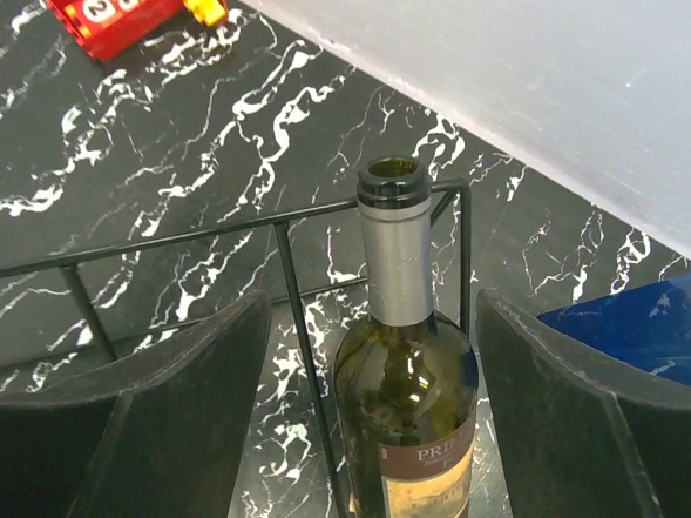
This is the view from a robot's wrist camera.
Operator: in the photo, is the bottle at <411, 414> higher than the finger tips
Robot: No.
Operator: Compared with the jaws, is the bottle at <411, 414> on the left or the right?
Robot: Pretty sure it's right.
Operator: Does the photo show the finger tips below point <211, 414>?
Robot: No.
